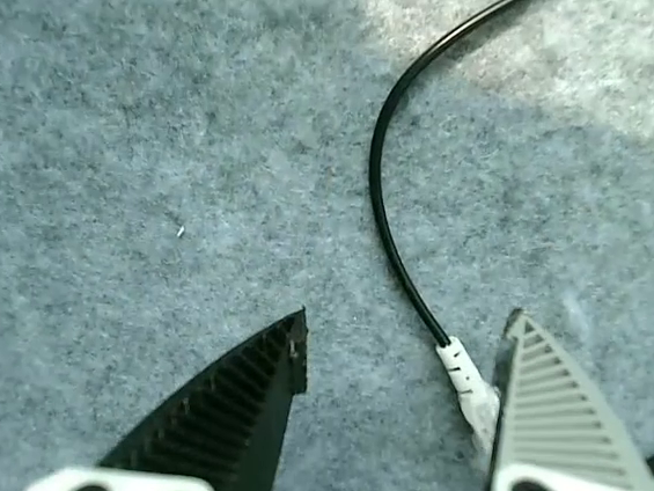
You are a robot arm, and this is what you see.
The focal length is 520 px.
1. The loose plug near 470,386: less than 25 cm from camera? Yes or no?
Yes.
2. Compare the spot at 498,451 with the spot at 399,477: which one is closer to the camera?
The spot at 498,451.
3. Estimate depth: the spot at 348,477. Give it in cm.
16.4 cm.
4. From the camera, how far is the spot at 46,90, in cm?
14.3 cm.
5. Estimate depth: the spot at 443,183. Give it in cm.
14.0 cm.
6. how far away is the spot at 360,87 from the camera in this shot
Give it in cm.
13.6 cm.
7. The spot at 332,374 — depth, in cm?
15.5 cm.
